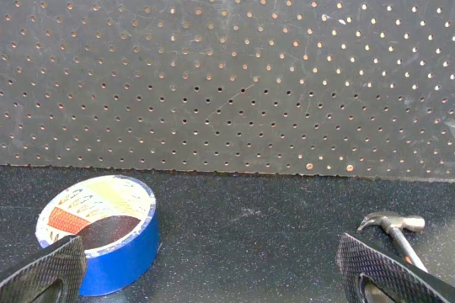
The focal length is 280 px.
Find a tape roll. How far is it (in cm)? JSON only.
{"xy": [101, 210], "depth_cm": 27.0}
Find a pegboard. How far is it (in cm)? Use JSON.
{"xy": [306, 87], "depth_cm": 30.3}
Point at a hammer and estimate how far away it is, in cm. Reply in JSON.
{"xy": [390, 220], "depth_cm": 27.2}
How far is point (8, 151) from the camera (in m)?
0.34
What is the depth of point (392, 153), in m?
0.34
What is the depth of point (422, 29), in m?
0.28
